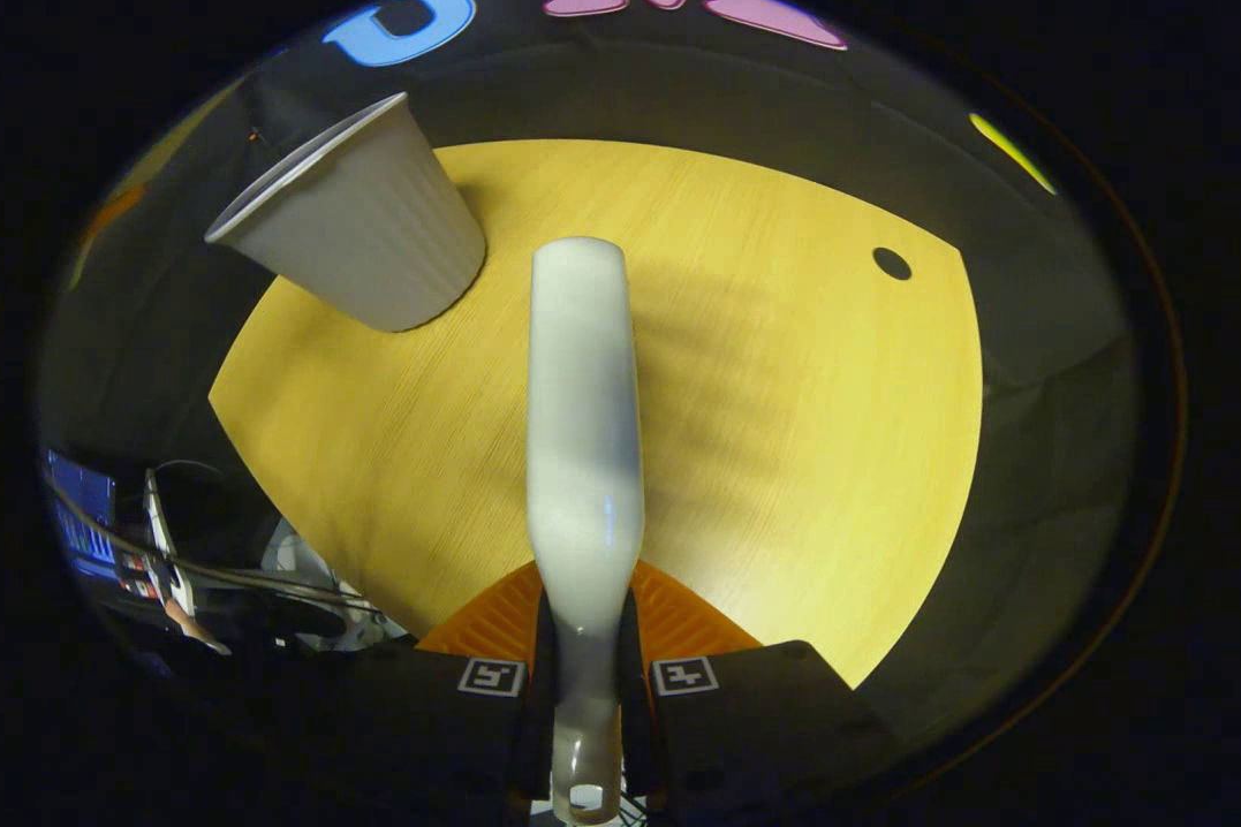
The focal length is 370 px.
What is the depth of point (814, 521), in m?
0.183
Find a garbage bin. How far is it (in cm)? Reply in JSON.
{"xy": [356, 229], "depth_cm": 15.1}
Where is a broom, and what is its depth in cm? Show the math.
Pixel: (585, 435)
Opposite edges: (527, 530), (642, 528)
Apparent size = √((642 − 527)² + (530 − 528)²) = 115 px
Physical size ≈ 3.0 cm
Distance from the camera = focal length × physical size / apparent size = 370 × 3.0 / 115 = 9.7 cm
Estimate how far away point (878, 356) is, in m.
0.189
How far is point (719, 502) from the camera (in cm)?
19.5
